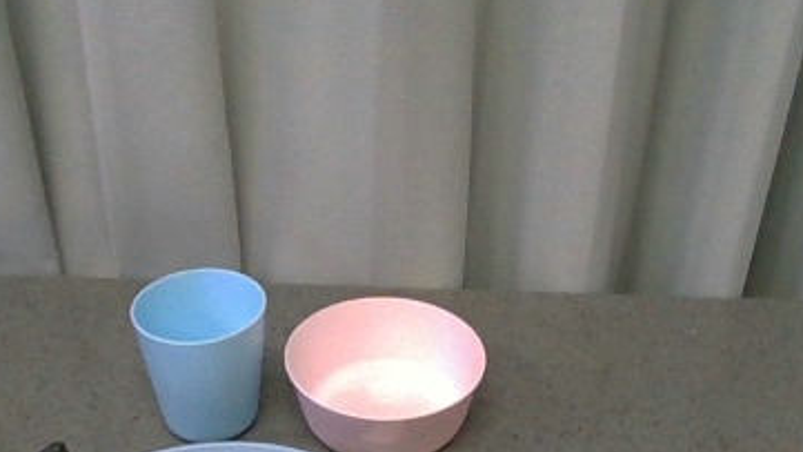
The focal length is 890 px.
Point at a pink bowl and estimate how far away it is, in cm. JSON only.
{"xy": [383, 368], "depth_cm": 58.5}
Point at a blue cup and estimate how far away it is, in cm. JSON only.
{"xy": [196, 317], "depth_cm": 54.8}
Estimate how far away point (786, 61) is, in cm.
57.5
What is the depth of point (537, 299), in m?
0.667
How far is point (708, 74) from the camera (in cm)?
61.0
